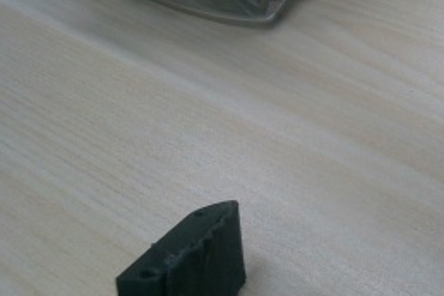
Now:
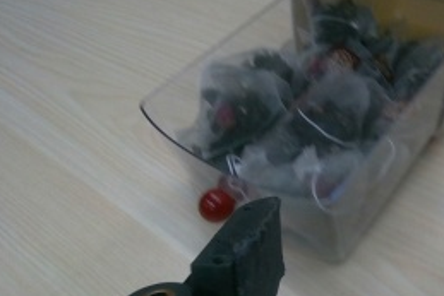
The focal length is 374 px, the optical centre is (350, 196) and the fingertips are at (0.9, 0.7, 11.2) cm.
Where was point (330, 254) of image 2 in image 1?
[254, 15]
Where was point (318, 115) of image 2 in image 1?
out of view
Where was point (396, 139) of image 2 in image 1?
out of view
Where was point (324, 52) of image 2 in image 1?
out of view
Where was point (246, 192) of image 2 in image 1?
out of view
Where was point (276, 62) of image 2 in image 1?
out of view
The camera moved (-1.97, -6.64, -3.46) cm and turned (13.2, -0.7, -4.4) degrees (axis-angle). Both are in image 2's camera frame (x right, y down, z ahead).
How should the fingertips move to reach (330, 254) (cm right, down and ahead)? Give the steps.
In image 1: (254, 15)
Lens distortion: small
With the camera's turn undone = (254, 15) rotated by (-13.2, 0.7, 4.4) degrees = (276, 107)
Shift in y = 107 - 254 = -147 px
Pixels from centre = 107 - 196 = -89 px
Depth = (focal length * move down - pixels from centre * move ahead) / shift = (374 * (-6.64) - (-89) * (-3.46)) / (-147) = (-2483.36 - 307.94) / (-147) = -2791.3 / (-147) = 19.0 cm
Right of the camera = (x - centre x) * depth / focal length = (330 - 350) * 19.0 / 374 = -1.0 cm
Down from the camera = (y - centre y) * depth / focal length = (254 - 196) * 19.0 / 374 = 2.9 cm
From the fingertips = (right, down, depth) - fingertips = (-1.0, 2.9, 19.0) - (0.9, 0.7, 11.2) = (-1.9, 2.2, 7.8) cm
Between the fingers? no
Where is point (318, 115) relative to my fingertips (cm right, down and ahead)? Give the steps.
In image 1: out of view, so can't triangulate
Depth by eye ~ 19.0 cm
Right of the camera = (x - centre x) * depth / focal length = (318 - 350) * 19.0 / 374 = -1.6 cm
Down from the camera = (y - centre y) * depth / focal length = (115 - 196) * 19.0 / 374 = -4.1 cm
From the fingertips = (right, down, depth) - fingertips = (-1.6, -4.1, 19.0) - (0.9, 0.7, 11.2) = (-2.5, -4.8, 7.8) cm
Between the fingers? no
